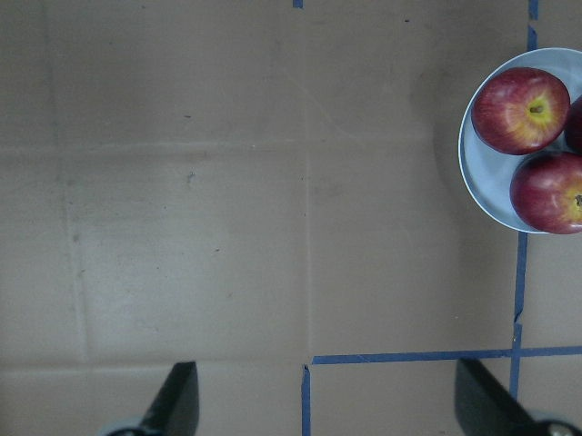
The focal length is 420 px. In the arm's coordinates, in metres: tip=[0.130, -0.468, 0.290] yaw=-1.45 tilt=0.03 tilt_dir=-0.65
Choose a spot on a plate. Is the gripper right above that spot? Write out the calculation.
Plate: at (487, 170)
Going straight down, the gripper lands at: (300, 250)
Offset right in the image ≈ 0.198 m
Offset up in the image ≈ 0.081 m
Image right, in the arm's axes = (cos(yaw), sin(yaw)) = (cos(-1.45), sin(-1.45)) = (0.121, -0.993)
Image up, in the arm's axes = (-sin(yaw), cos(yaw)) = (0.993, 0.121)
Move = offset right · image right + offset up · image up = 0.198 · (0.121, -0.993) + 0.081 · (0.993, 0.121) = (0.104, -0.187) m
New position = tip + move = (0.130, -0.468) + (0.104, -0.187) = (0.234, -0.655) m
Length of the move = √(0.104² + (-0.187)²) = 0.214 m
Lined up (within 0.02 m)? 0.214 ≥ 0.02, so no
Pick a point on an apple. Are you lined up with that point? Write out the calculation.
Apple: at (520, 108)
Going straight down, the gripper lands at: (300, 250)
Offset right in the image ≈ 0.194 m
Offset up in the image ≈ 0.133 m
Image right, in the arm's axes = (cos(yaw), sin(yaw)) = (cos(-1.45), sin(-1.45)) = (0.121, -0.993)
Image up, in the arm's axes = (-sin(yaw), cos(yaw)) = (0.993, 0.121)
Move = offset right · image right + offset up · image up = 0.194 · (0.121, -0.993) + 0.133 · (0.993, 0.121) = (0.156, -0.177) m
New position = tip + move = (0.130, -0.468) + (0.156, -0.177) = (0.286, -0.645) m
Length of the move = √(0.156² + (-0.177)²) = 0.236 m
Lined up (within 0.02 m)? 0.236 ≥ 0.02, so no
